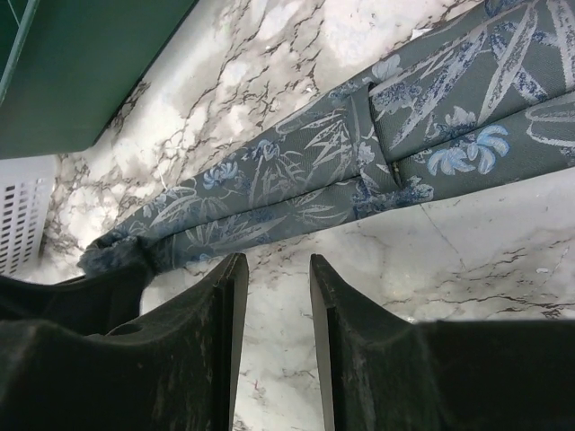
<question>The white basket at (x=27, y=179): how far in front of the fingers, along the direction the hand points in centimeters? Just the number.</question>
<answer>16.8</answer>
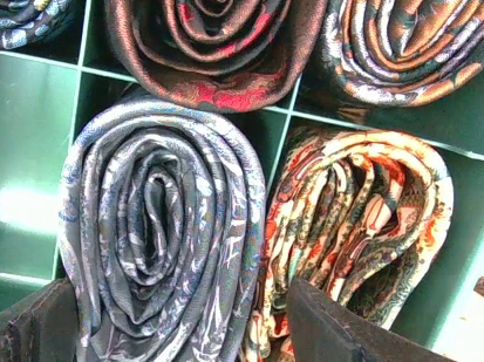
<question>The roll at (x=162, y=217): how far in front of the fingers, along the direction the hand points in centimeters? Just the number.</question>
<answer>2.0</answer>
